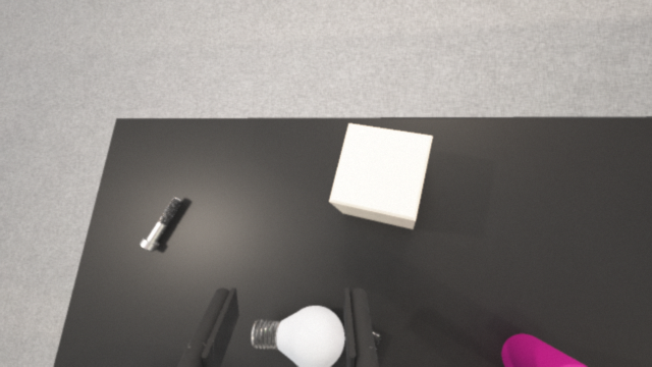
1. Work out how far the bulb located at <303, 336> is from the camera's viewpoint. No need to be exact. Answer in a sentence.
The bulb located at <303, 336> has a depth from the camera of 18 centimeters.
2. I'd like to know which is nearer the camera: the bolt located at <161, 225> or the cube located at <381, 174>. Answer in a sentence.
Looking at the bolt located at <161, 225> and the cube located at <381, 174>, what sits nearer the lens is the cube.
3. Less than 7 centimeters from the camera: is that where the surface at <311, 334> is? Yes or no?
no
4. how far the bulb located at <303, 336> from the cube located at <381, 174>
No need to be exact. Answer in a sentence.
The straight-line distance between the bulb located at <303, 336> and the cube located at <381, 174> is 10 centimeters.
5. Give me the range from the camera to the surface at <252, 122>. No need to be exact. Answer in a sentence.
Seen from the camera, the surface at <252, 122> lies at a depth of 26 centimeters.
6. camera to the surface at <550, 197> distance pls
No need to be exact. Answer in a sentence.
Relative to the camera, the surface at <550, 197> sits at a depth of 20 centimeters.
